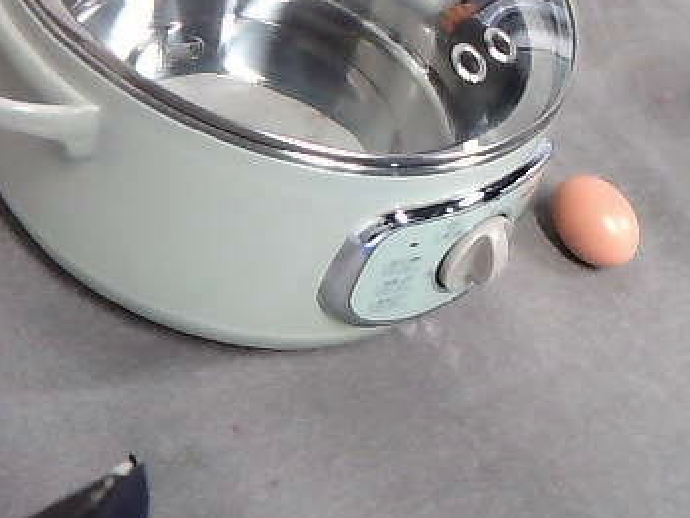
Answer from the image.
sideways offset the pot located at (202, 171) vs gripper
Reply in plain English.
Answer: Measured left/right from the fingertips, the pot sits 83 millimeters to the left.
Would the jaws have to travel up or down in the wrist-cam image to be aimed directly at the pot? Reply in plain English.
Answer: To aim directly at the pot, the end effector must shift, in its own camera frame, up.
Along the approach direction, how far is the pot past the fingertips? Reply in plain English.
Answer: Along the gripper's pointing direction, the pot lies ahead of the fingertips by 180 millimeters.
